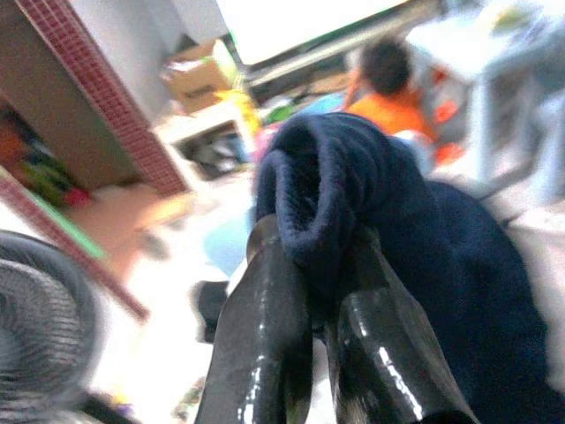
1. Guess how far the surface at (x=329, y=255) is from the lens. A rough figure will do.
66 millimeters.
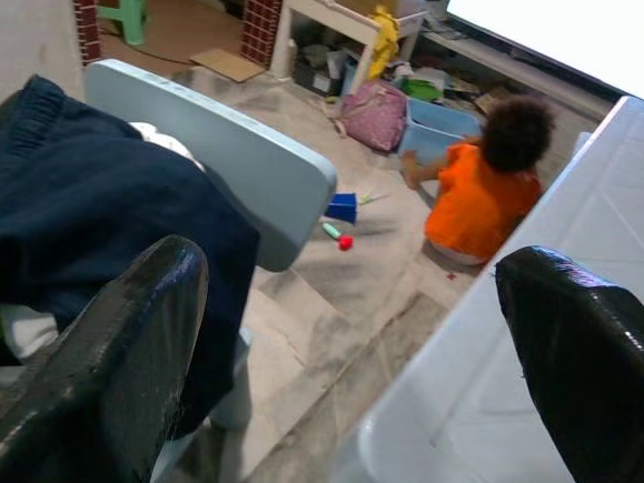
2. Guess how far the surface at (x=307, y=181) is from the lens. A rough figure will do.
477 millimeters.
